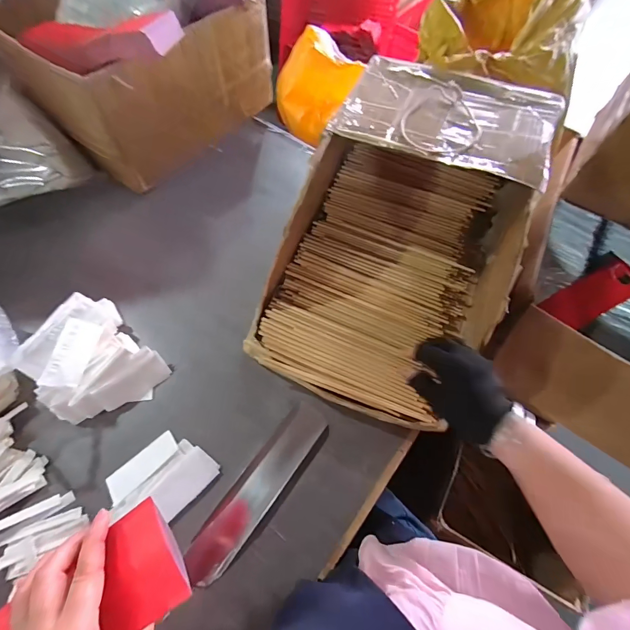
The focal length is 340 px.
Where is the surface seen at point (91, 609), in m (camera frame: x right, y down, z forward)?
(-0.150, 0.197, 0.230)

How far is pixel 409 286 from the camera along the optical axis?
0.550 metres

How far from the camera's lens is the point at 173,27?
52.3 centimetres

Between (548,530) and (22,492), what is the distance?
1.992 ft

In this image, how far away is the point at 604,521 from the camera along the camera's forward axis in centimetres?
29.2

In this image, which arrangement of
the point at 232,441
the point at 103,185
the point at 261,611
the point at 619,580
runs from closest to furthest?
1. the point at 619,580
2. the point at 261,611
3. the point at 232,441
4. the point at 103,185

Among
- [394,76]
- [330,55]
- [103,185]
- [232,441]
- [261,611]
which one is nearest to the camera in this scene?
[261,611]

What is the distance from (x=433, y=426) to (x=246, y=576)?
11.55 inches

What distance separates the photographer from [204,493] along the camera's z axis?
449 mm

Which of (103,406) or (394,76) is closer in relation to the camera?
(103,406)

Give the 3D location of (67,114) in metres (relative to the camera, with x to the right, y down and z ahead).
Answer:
(-0.400, -0.324, 0.555)

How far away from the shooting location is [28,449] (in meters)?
0.465

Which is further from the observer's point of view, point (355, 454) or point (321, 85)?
point (321, 85)

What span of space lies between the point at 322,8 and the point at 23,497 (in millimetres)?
2423

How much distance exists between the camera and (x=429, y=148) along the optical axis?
454 mm

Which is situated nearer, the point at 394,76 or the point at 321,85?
the point at 394,76

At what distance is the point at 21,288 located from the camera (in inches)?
22.86

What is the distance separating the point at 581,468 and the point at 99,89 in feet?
2.519

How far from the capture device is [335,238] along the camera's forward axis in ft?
1.926

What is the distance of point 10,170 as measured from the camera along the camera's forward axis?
1.918 feet

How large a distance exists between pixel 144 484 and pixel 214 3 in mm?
778

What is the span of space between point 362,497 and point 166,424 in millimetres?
288

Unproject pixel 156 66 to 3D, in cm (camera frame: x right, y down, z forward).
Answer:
(-25.4, -39.7, 55.0)
